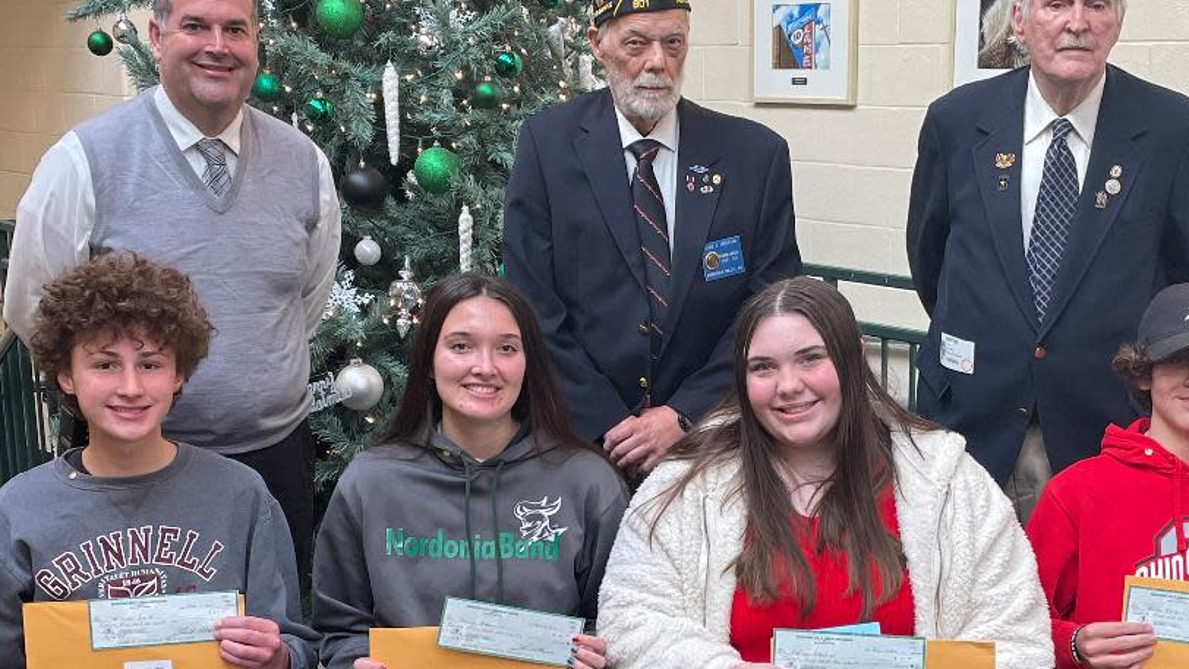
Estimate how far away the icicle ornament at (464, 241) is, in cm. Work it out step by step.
Opposite edges: (465, 204), (464, 271)
Actual size ≈ 17.8 cm
Size in pixels = √((465 − 464)² + (271 − 204)²) = 67 px
Focal length ≈ 1420 px
Distance from the camera = focal length × actual size ÷ size in pixels = 1420 × 17.8 ÷ 67 = 377.3 cm
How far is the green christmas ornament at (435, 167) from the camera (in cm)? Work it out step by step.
Opposite edges: (435, 145), (435, 194)
Actual size ≈ 12.6 cm
Size in pixels = 194 − 145 = 49 px
Distance from the camera = focal length × actual size ÷ size in pixels = 1420 × 12.6 ÷ 49 = 365.1 cm
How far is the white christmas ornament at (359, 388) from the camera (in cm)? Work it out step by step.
Opposite edges: (359, 359), (359, 411)
Actual size ≈ 13.3 cm
Size in pixels = 411 − 359 = 52 px
Distance from the camera = focal length × actual size ÷ size in pixels = 1420 × 13.3 ÷ 52 = 363.2 cm
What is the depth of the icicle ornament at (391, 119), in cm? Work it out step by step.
Opposite edges: (389, 62), (392, 165)
Actual size ≈ 26.3 cm
Size in pixels = √((392 − 389)² + (165 − 62)²) = 103 px
Distance from the camera = focal length × actual size ÷ size in pixels = 1420 × 26.3 ÷ 103 = 362.6 cm
